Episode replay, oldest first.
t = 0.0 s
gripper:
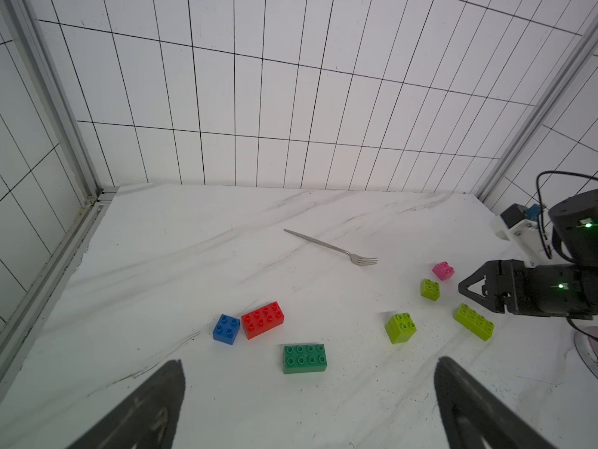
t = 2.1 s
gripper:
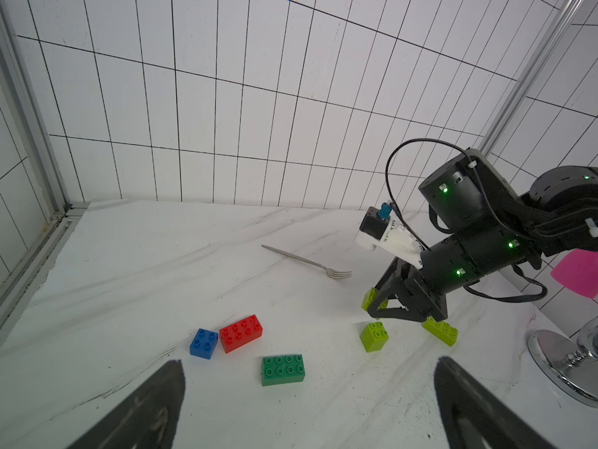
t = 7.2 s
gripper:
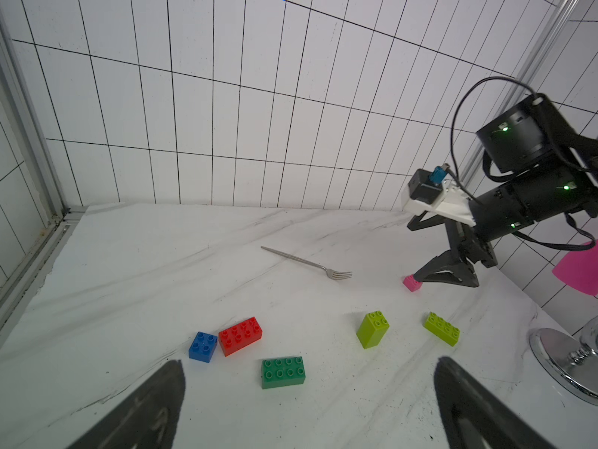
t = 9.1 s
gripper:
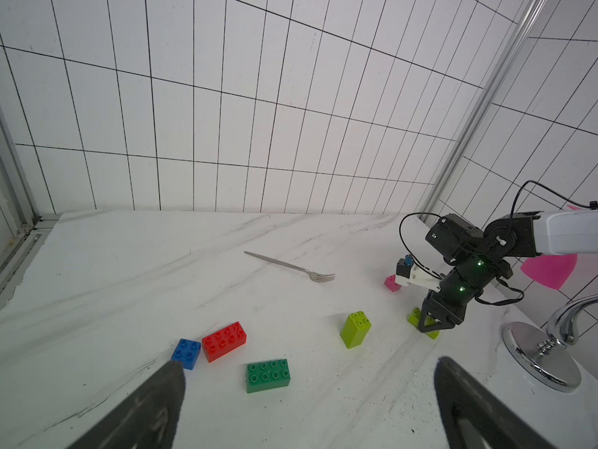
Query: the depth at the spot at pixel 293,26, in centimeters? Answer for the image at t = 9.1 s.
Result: 55.1 cm
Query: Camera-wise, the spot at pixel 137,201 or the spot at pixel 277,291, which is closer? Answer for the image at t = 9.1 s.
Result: the spot at pixel 277,291
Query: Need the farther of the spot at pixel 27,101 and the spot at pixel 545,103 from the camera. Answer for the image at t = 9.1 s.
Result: the spot at pixel 545,103
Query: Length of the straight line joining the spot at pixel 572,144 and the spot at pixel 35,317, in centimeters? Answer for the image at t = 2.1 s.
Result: 119.2 cm
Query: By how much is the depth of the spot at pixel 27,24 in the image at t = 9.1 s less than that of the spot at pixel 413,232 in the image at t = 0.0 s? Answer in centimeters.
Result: 21.7 cm
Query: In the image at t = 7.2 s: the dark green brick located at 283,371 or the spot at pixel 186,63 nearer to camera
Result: the dark green brick located at 283,371
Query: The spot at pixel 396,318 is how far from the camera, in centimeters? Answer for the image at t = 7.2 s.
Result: 51.4 cm
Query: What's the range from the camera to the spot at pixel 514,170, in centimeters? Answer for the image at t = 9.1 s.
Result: 75.3 cm
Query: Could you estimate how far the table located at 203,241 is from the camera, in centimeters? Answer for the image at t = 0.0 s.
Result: 50.4 cm
